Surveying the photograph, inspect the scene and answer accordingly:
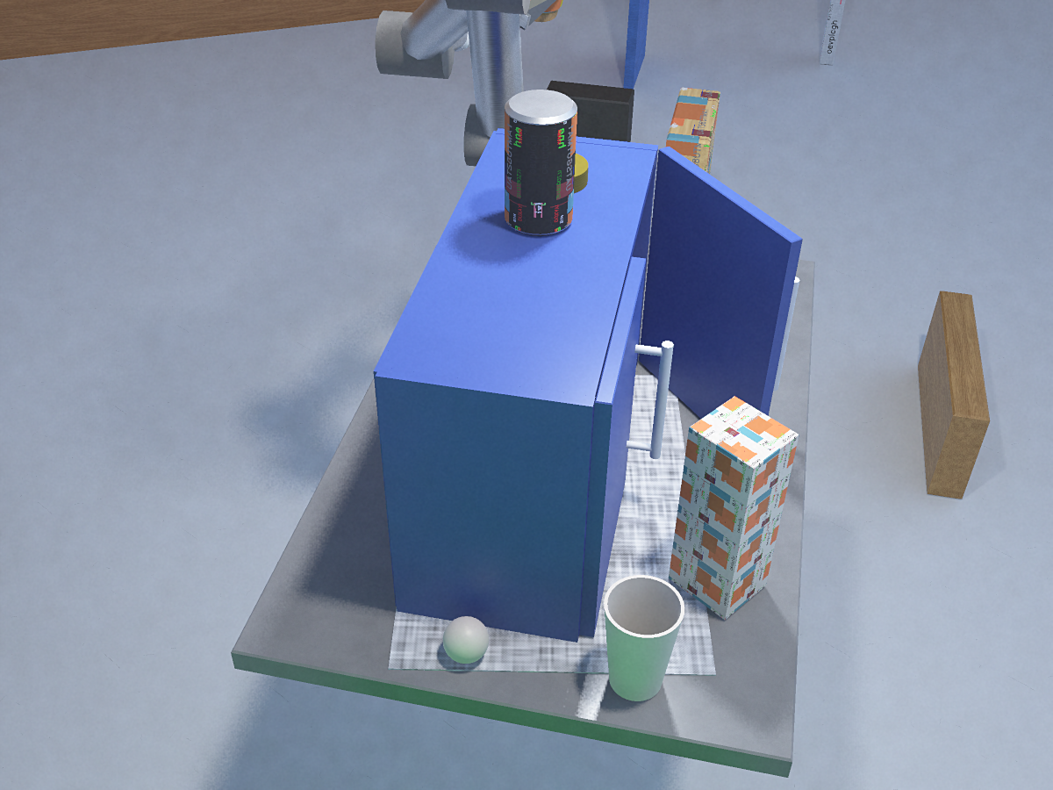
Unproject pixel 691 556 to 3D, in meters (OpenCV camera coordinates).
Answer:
(0.159, 0.155, 1.092)

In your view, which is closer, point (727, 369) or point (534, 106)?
point (534, 106)

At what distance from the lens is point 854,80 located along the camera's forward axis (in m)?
4.010

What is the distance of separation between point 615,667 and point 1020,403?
1.972 m

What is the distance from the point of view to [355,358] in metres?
2.745

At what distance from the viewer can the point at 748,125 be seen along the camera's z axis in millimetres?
3726

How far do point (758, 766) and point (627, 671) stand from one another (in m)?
0.143

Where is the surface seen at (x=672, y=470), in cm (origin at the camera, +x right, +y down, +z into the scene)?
(16.2, 8.4, 125.9)

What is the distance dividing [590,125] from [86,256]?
141.2 centimetres

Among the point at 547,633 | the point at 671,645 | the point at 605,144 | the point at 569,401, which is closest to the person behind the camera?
the point at 569,401

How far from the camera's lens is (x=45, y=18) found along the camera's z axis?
4.017m

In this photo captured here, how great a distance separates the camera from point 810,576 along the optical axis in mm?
2228

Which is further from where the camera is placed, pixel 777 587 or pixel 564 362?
pixel 777 587

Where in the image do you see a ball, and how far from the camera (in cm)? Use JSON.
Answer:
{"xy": [465, 640], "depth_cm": 102.9}

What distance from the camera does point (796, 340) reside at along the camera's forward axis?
57.17 inches

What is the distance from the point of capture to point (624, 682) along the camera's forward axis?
3.313ft

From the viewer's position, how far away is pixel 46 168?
135.89 inches

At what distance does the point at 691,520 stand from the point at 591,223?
0.985 feet

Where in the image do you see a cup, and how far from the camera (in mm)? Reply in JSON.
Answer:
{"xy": [641, 615], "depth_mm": 1029}
